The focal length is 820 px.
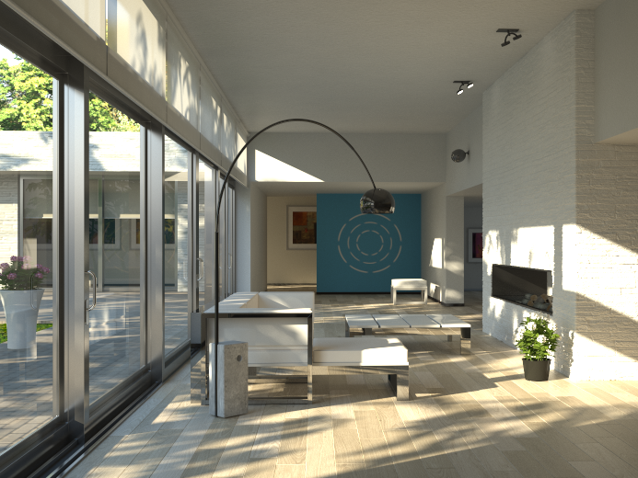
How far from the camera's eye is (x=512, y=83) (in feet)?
28.7

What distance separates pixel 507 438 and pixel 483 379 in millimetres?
2042

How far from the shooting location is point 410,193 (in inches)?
695

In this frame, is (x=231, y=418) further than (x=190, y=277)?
No

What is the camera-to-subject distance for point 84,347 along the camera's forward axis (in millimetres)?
4745

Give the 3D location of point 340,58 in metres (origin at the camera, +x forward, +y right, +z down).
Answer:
(8.49, 0.22, -1.88)

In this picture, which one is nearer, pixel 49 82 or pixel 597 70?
pixel 49 82

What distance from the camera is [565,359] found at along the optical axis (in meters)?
6.83

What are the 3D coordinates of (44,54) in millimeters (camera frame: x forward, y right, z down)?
(4348, -1426, -962)

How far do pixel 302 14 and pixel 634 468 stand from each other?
451 centimetres

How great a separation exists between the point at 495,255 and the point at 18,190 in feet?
21.4

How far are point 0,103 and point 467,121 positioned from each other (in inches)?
365

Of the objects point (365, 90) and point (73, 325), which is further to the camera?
point (365, 90)

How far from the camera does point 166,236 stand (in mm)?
7027

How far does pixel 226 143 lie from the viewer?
1110cm

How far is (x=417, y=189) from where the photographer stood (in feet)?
53.8

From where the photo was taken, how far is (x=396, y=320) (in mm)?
8652

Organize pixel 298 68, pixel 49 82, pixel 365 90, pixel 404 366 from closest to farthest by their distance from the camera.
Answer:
pixel 49 82
pixel 404 366
pixel 298 68
pixel 365 90

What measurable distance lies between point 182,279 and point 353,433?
11.4ft

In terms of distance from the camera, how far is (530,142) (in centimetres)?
799

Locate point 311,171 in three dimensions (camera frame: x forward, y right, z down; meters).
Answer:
(14.30, -0.12, -1.18)

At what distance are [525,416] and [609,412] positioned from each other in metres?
0.61

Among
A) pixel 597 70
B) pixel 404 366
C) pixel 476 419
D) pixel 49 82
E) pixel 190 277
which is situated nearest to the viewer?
pixel 49 82
